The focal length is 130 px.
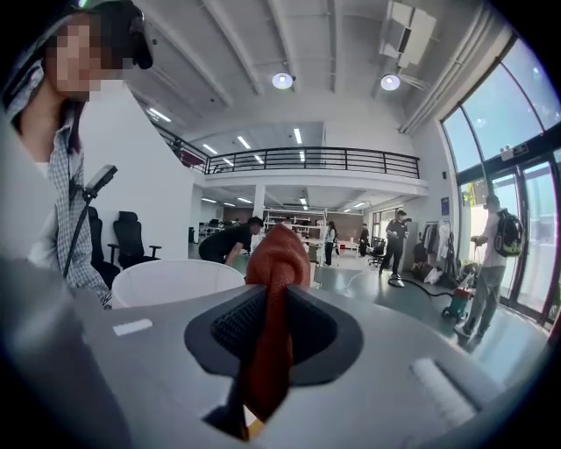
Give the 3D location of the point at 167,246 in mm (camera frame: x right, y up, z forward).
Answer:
(-2135, -516, 2115)

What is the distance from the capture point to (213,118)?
12.494 ft

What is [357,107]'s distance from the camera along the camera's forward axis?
300.9 centimetres

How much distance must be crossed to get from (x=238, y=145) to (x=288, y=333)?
583.9cm

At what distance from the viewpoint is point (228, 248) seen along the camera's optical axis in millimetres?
1583

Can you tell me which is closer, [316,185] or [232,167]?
[316,185]

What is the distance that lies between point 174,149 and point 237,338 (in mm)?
4936

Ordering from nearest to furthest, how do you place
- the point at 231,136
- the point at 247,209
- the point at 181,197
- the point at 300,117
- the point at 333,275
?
the point at 181,197 → the point at 333,275 → the point at 300,117 → the point at 231,136 → the point at 247,209

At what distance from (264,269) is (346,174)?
12.836 feet

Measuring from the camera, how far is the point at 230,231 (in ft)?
5.316

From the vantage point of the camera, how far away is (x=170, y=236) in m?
2.182

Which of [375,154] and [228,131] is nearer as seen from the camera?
[375,154]

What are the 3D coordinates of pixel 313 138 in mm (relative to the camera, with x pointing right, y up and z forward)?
(1248, 2886, 4126)

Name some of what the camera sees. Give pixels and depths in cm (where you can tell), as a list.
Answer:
- shade (166, 281)
- cloth (273, 298): 9.8 cm

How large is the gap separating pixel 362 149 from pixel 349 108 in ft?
4.752

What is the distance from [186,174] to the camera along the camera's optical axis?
245.0 centimetres

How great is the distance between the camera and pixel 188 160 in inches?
148.70

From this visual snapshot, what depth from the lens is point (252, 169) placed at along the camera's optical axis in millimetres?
4103
